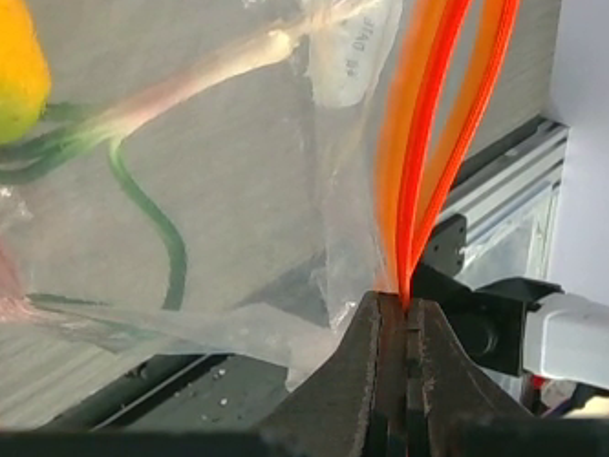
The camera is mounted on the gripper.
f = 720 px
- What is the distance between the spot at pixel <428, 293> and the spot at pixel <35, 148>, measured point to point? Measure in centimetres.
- 33.6 cm
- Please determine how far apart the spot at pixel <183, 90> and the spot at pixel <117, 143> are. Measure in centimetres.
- 4.5 cm
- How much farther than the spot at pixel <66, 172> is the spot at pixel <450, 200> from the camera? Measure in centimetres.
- 28.6 cm
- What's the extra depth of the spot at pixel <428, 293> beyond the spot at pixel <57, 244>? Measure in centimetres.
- 19.9 cm
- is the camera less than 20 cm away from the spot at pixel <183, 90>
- no
